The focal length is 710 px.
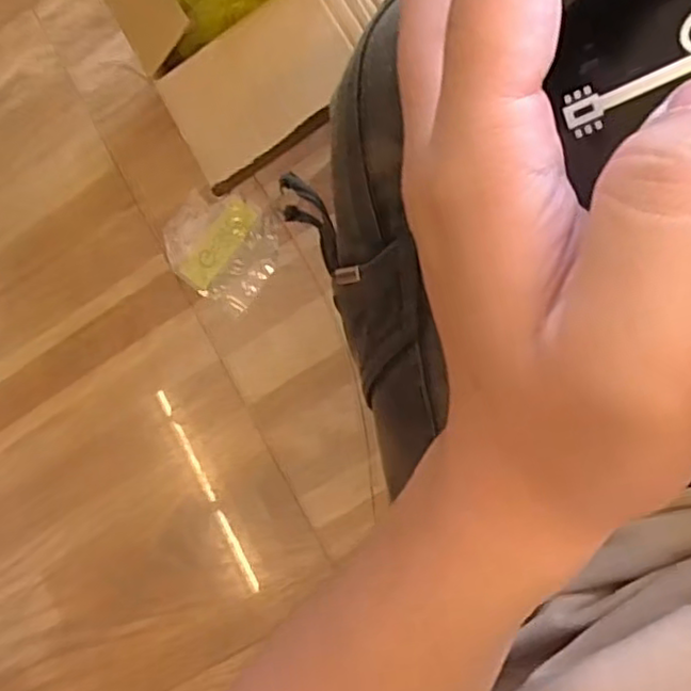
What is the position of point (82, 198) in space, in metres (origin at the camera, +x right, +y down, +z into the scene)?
(-0.232, -0.129, 0.631)

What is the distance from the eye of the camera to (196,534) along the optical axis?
62.8 cm

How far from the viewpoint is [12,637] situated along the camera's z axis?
0.646 meters

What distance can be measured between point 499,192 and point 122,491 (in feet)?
1.864

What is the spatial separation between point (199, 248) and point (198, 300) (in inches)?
1.71

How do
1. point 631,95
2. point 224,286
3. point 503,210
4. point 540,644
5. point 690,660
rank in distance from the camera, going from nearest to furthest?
point 503,210 < point 631,95 < point 690,660 < point 540,644 < point 224,286

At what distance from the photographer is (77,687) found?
0.641 m

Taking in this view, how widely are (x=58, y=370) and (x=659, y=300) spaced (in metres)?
0.629

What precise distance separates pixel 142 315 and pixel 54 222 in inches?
4.69

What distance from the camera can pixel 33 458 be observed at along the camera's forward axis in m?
0.636

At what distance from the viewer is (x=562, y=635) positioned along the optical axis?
30.3 cm

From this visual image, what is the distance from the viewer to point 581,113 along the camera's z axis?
0.164m

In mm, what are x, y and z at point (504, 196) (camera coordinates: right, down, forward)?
(31, -29, 138)

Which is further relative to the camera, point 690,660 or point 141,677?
point 141,677

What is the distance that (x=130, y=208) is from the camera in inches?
24.85

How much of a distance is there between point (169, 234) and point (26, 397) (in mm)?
212

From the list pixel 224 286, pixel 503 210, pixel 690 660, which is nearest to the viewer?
pixel 503 210

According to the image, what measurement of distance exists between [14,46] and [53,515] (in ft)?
1.401

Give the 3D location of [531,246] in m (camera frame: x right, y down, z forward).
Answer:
(0.036, -0.019, 0.137)

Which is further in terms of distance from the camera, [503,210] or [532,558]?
[532,558]

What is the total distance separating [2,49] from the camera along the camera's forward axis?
65.5 cm

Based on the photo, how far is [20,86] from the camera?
0.647 metres

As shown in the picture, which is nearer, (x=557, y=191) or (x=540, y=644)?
(x=557, y=191)
